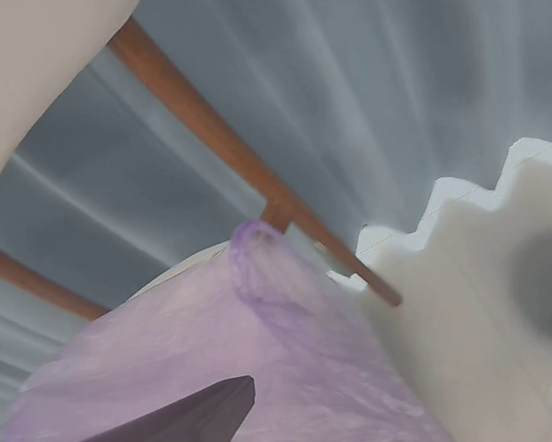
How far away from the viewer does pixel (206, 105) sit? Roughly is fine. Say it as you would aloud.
Two hundred sixty-seven millimetres.
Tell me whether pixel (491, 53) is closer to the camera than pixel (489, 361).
Yes.
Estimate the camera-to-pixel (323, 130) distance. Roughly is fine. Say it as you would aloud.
Four hundred eighty-two millimetres.
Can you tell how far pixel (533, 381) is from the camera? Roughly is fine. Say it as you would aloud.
Three hundred sixty-eight millimetres.
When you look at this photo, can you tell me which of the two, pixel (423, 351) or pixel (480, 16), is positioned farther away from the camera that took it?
Pixel (423, 351).
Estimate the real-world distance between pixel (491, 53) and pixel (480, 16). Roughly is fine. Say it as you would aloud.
Sixty-one millimetres.
